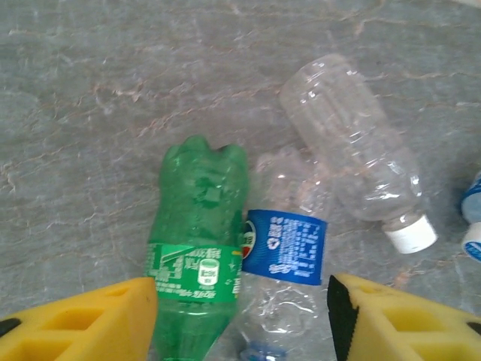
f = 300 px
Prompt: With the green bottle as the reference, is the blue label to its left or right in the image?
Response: Right.

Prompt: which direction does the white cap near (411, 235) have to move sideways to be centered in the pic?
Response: Left.

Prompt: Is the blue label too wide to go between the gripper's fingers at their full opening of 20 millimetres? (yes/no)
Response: Yes.

